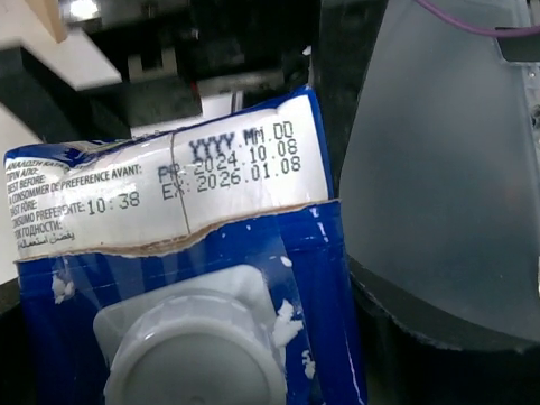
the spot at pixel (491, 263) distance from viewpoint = 67 centimetres
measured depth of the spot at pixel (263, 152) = 8 centimetres
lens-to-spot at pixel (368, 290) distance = 10 centimetres
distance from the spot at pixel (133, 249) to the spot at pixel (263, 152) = 3 centimetres
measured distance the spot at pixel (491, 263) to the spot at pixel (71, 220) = 70 centimetres
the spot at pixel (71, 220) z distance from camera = 8 centimetres
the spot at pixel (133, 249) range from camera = 8 centimetres
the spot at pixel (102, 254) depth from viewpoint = 8 centimetres
